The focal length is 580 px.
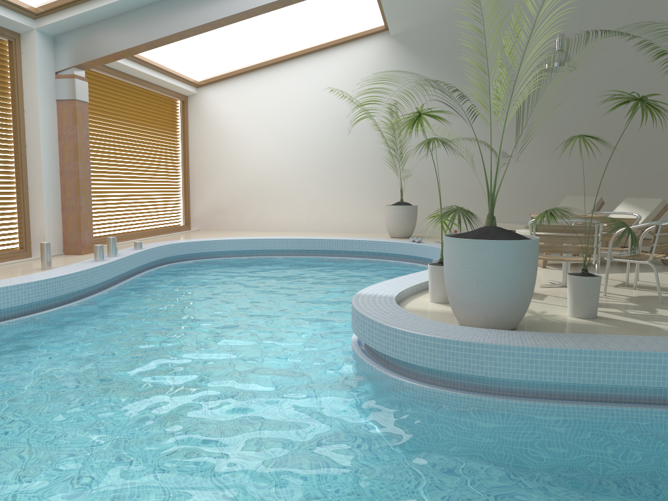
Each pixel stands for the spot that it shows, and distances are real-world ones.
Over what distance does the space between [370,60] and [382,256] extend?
4.61m

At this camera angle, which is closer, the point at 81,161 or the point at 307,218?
the point at 81,161

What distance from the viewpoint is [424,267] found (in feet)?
29.7

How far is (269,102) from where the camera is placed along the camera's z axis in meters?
12.7

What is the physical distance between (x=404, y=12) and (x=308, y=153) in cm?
352

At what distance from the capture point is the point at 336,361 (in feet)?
13.6

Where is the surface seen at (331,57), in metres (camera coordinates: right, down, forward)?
(-0.05, -4.12, 12.33)

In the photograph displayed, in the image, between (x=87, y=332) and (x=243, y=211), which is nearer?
(x=87, y=332)

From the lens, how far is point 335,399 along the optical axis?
134 inches

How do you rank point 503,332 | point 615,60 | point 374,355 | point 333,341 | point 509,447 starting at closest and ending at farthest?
point 509,447, point 503,332, point 374,355, point 333,341, point 615,60

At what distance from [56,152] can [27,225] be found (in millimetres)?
1098

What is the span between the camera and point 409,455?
269 cm

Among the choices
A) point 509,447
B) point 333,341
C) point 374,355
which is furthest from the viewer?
point 333,341

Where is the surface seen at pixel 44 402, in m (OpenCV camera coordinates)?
(-1.67, 0.88, 3.34)

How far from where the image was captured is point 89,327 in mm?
5105

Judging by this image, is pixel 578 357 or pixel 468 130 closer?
pixel 578 357

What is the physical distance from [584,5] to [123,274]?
9987 mm

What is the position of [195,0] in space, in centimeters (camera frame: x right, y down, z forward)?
(-183, -331, 765)

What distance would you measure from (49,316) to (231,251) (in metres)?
4.86

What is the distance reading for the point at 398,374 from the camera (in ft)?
12.6

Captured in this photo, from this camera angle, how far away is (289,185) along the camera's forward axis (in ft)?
41.9

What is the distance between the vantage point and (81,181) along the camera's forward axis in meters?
8.27

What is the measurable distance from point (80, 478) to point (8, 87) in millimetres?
7186
